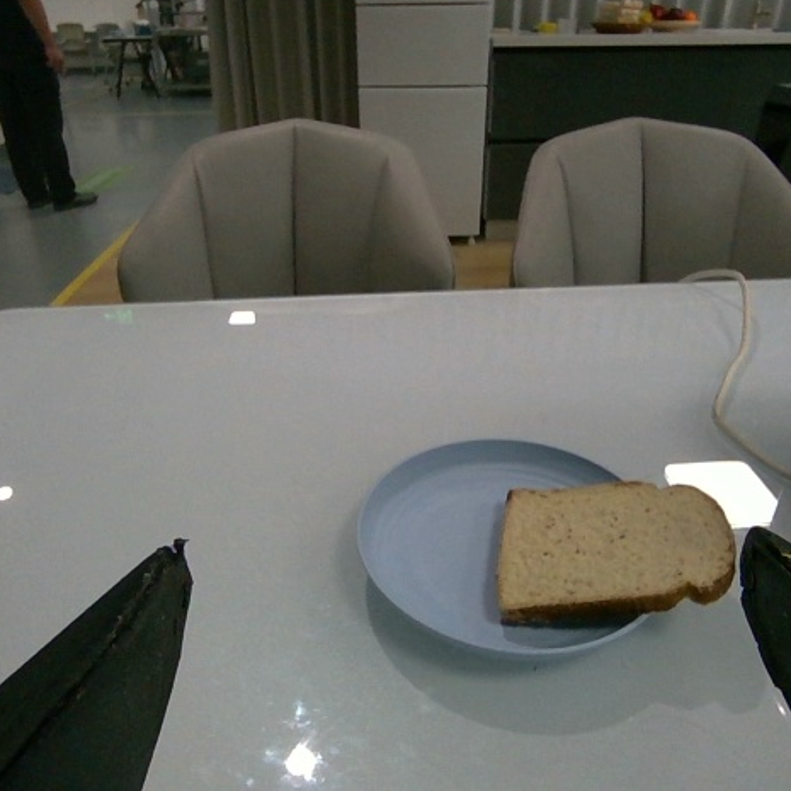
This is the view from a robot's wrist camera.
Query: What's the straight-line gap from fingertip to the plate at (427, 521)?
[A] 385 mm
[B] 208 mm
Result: [A] 385 mm
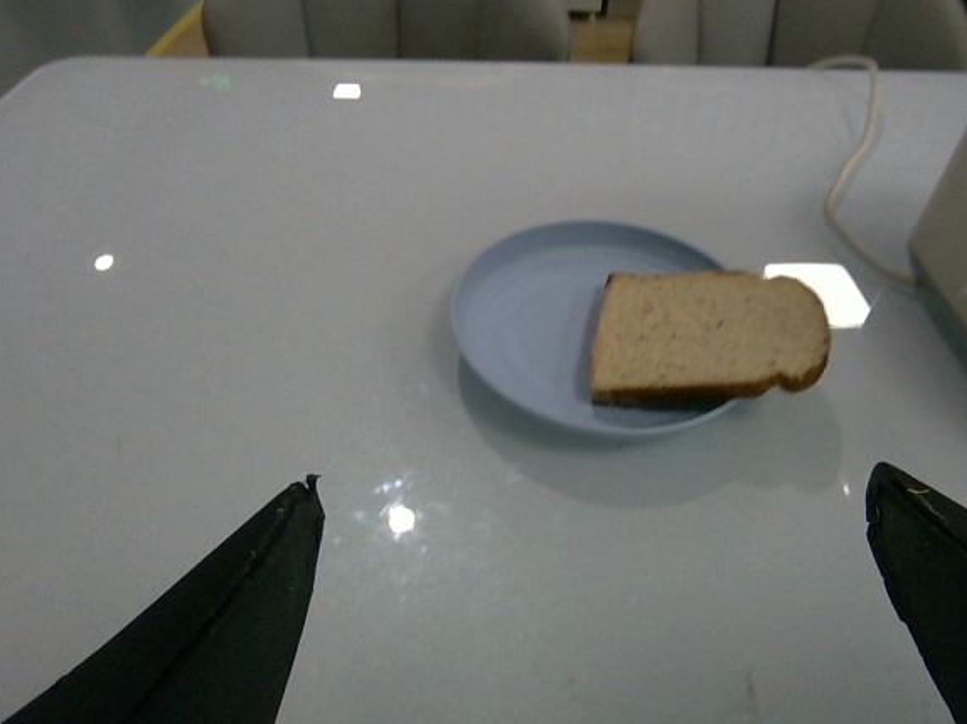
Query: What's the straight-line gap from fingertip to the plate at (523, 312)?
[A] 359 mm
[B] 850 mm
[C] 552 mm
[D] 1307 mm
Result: [A] 359 mm
